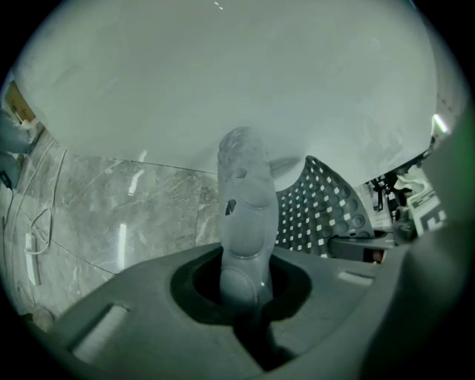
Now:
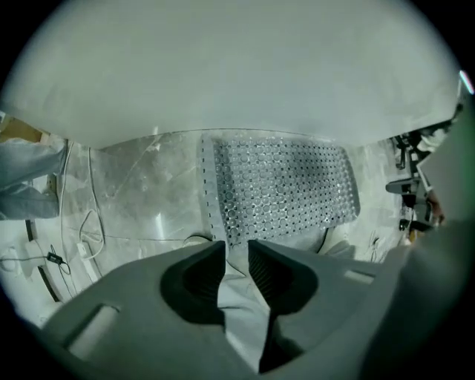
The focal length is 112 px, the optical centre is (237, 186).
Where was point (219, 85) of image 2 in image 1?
[161, 123]
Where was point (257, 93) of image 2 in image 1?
[201, 135]
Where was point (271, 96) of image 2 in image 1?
[216, 139]
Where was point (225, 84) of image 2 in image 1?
[167, 123]
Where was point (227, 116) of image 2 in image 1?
[178, 155]
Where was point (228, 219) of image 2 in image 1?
hidden
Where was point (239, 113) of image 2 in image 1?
[189, 154]
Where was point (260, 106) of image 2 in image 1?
[208, 149]
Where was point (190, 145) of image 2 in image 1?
[142, 177]
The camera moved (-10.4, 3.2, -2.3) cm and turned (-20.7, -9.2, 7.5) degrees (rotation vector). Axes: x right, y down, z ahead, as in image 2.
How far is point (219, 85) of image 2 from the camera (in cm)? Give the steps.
Match in image 1: (161, 123)
Lens distortion: too large to triangulate
Estimated depth ≈ 17.0 cm
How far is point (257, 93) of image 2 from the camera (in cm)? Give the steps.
Match in image 1: (201, 135)
Lens distortion: too large to triangulate
Estimated depth ≈ 19.7 cm
